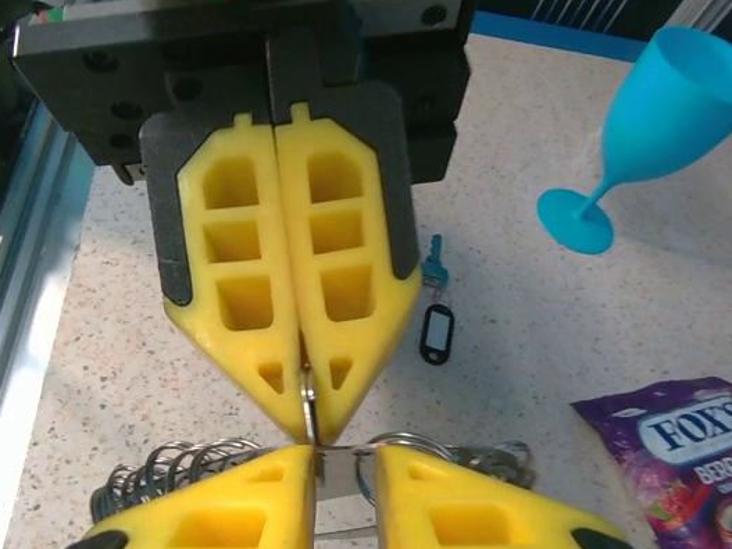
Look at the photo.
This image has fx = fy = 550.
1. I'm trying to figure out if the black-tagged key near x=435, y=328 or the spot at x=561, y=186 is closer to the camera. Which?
the black-tagged key near x=435, y=328
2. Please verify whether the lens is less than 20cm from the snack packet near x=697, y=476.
no
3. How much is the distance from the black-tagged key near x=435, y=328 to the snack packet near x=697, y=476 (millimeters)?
186mm
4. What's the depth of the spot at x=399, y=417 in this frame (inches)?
13.7in
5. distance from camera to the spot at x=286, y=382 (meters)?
0.103m
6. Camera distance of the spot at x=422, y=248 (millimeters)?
434mm
